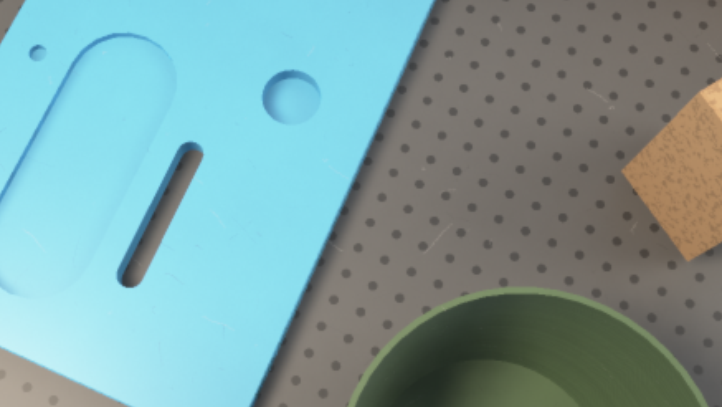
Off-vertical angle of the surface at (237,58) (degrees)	90
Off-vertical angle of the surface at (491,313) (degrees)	7
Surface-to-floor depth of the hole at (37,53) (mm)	3
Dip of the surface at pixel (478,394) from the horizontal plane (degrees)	0
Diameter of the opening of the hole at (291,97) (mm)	21
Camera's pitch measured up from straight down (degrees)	16
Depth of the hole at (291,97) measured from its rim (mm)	7
